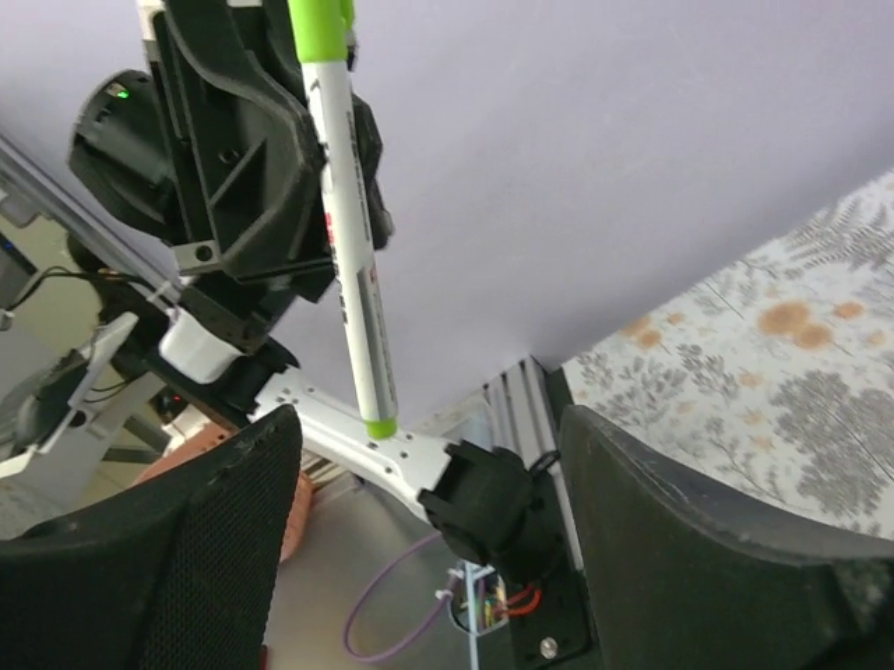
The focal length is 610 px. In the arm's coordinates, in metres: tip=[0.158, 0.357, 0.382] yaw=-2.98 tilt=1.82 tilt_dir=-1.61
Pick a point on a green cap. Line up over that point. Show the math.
Green cap: at (320, 34)
Going straight down, the gripper lands: below the picture
Gap right in the picture ≈ 0.031 m
Gap up in the picture ≈ 0.027 m
Picture right, in the arm's axes = (cos(yaw), sin(yaw)) = (cos(-2.98), sin(-2.98)) = (-0.987, -0.161)
Picture up, in the arm's axes = (-sin(yaw), cos(yaw)) = (0.161, -0.987)
Move = gap right × picture right + gap up × picture up = 0.031 × (-0.987, -0.161) + 0.027 × (0.161, -0.987) = (-0.026, -0.032) m
Goal = tip + move = (0.158, 0.357) + (-0.026, -0.032) = (0.132, 0.325) m
Length of the move = √((-0.026)² + (-0.032)²) = 0.041 m
Lined up already (within 0.02 m)? 0.041 ≥ 0.02, so no
